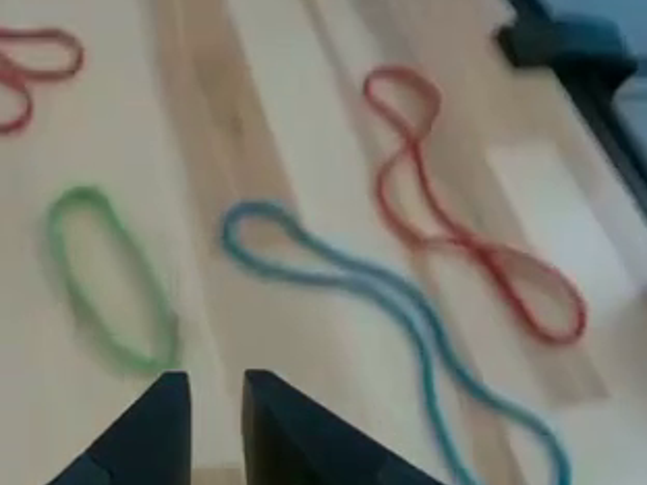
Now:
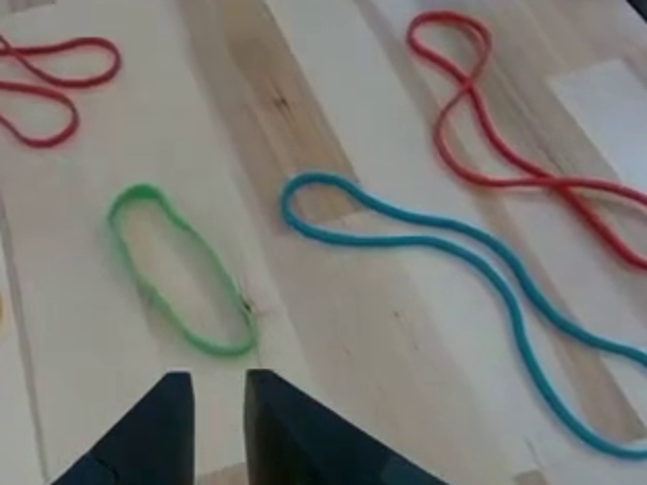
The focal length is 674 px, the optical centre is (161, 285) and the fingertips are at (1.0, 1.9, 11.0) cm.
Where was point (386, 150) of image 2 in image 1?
[330, 190]
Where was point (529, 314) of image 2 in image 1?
[440, 367]
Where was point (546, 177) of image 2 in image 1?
[472, 240]
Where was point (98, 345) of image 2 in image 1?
[20, 341]
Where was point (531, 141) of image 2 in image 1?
[464, 205]
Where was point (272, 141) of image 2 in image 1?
[222, 164]
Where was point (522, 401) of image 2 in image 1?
[423, 449]
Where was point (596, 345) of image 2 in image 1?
[496, 405]
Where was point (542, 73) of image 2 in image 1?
[482, 142]
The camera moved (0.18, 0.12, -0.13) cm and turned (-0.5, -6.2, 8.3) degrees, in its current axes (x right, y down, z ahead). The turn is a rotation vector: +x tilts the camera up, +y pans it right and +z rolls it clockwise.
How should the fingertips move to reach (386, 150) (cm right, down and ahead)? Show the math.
In image 1: (330, 190)
Lens distortion: small
Without the rotation = (330, 190) rotated by (0.5, 6.2, -8.3) degrees = (393, 151)
Disparity in x = 393 - 386 = 7 px, too small to triangulate
Depth by eye ≈ 25.5 cm
Right of the camera = (x - centre x) * depth / focal length = (386 - 161) * 25.5 / 674 = 8.5 cm
Down from the camera = (y - centre y) * depth / focal length = (150 - 285) * 25.5 / 674 = -5.1 cm
Offset = (right, down, depth) - fingertips = (8.5, -5.1, 25.5) - (1.0, 1.9, 11.0) = (7.5, -7.0, 14.5) cm
Would closing now pinch that exact spot? no
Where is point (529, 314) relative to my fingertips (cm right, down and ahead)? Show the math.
In image 1: (440, 367)
Lens distortion: small, but the point shifts too little to triangulate reliably
Depth by eye ≈ 21.8 cm
Right of the camera = (x - centre x) * depth / focal length = (529 - 161) * 21.8 / 674 = 11.9 cm
Down from the camera = (y - centre y) * depth / focal length = (314 - 285) * 21.8 / 674 = 0.9 cm
Offset = (right, down, depth) - fingertips = (11.9, 0.9, 21.8) - (1.0, 1.9, 11.0) = (10.9, -1.0, 10.8) cm
Would closing now pinch that exact spot? no
